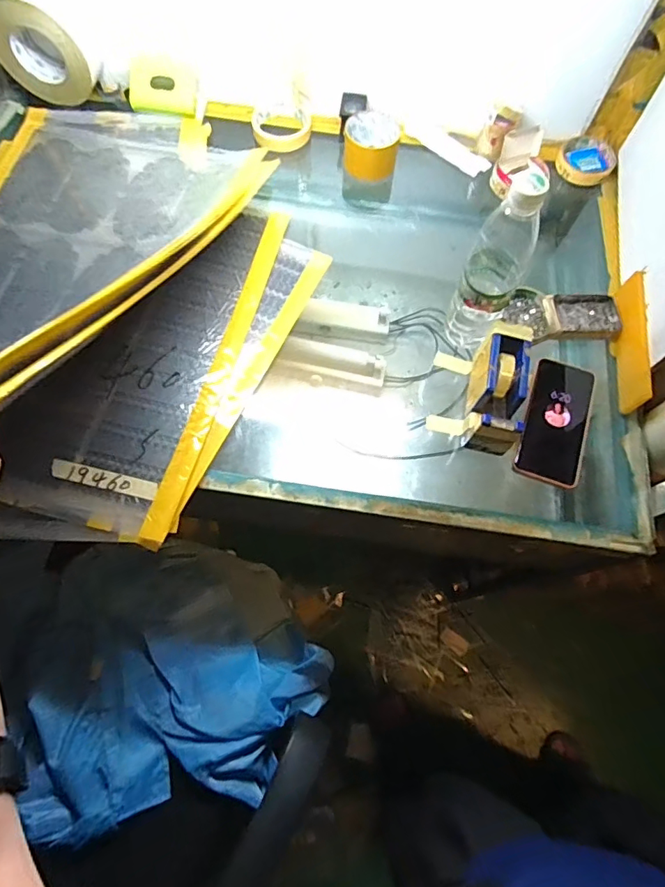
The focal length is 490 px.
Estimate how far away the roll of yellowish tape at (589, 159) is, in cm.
76.6
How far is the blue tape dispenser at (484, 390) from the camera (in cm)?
57.4
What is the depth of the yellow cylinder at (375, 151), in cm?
74.8
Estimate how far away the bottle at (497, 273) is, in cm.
54.1
